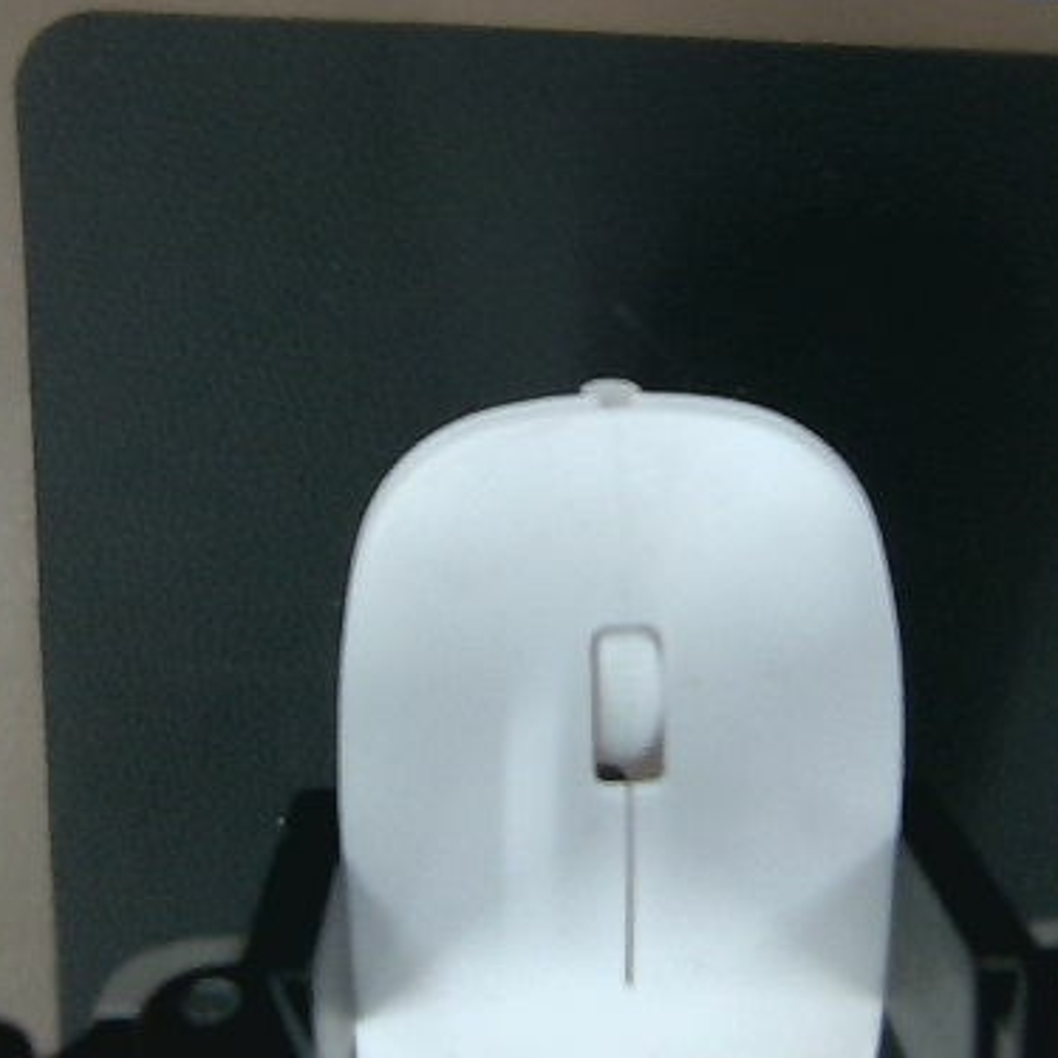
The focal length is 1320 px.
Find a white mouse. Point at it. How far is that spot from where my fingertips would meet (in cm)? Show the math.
Where the fingertips would meet: pixel (608, 852), depth ≈ 16.0 cm
White mouse: pixel (623, 717), depth ≈ 13.8 cm
Ahead = object depth - fingertip depth = 13.8 - 16.0 = -2.2 cm
Right of the fingertips ≈ 0.0 cm
Down from the fingertips ≈ -2.2 cm
Distance = √(ahead² + right² + down²) = √((-2.2)² + 0.0² + (-2.2)²) = 3.1 cm
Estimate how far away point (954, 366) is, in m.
0.192
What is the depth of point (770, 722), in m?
0.139
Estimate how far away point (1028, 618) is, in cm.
20.2
